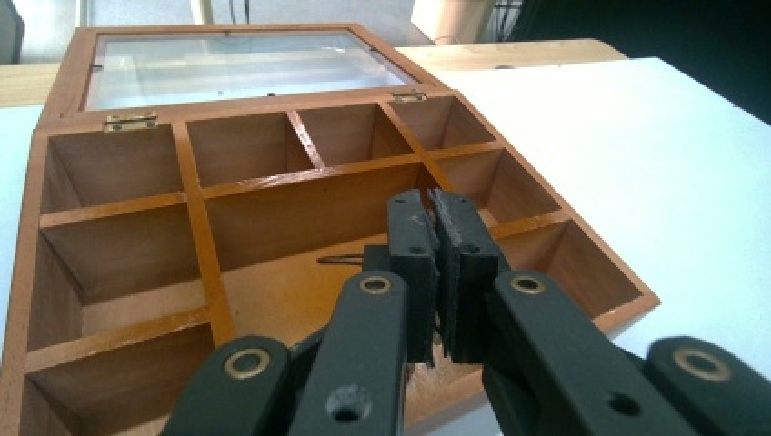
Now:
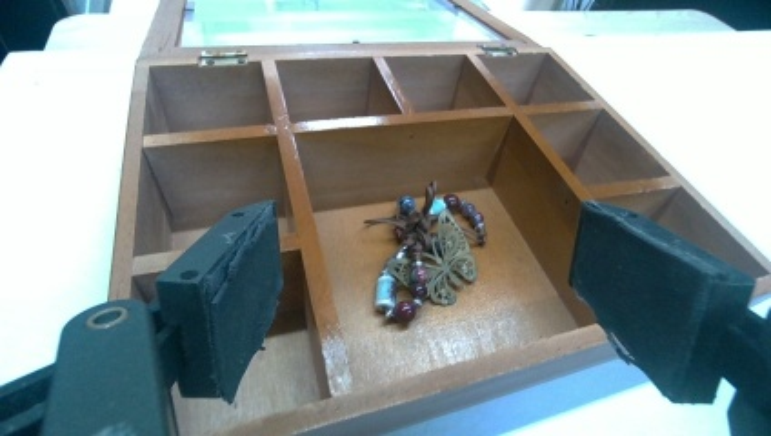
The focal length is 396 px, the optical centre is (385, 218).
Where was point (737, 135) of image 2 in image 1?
[629, 156]
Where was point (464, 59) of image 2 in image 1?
[376, 106]
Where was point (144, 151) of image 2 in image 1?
[42, 232]
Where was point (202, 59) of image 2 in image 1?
[108, 124]
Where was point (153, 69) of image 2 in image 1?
[53, 139]
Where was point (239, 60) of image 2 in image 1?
[148, 123]
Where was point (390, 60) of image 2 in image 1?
[302, 113]
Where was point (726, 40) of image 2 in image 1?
[619, 68]
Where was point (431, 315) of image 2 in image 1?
hidden
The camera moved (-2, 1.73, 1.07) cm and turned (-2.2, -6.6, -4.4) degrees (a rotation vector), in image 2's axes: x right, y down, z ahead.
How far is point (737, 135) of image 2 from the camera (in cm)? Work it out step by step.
In image 1: (629, 156)
Lens distortion: small
Corrected for the turn = (629, 156) rotated by (2.2, 6.6, 4.4) degrees = (704, 157)
Parallax in x = 704 − 737 = -33 px
Pixels from centre = 704 − 385 = 319 px
Depth = (focal length × move right − pixels from centre × move ahead) / parallax = (396 × (-2) − 319 × 1.07) / (-33) = (-792 − 341.33) / (-33) = -1133.33 / (-33) = 34.3 cm
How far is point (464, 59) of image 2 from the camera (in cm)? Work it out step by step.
In image 1: (376, 106)
Lens distortion: small
Corrected for the turn = (376, 106) rotated by (2.2, 6.6, 4.4) degrees = (431, 90)
Parallax in x = 431 − 464 = -33 px
Pixels from centre = 431 − 385 = 46 px
Depth = (focal length × move right − pixels from centre × move ahead) / parallax = (396 × (-2) − 46 × 1.07) / (-33) = (-792 − 49.22) / (-33) = -841.22 / (-33) = 25.5 cm
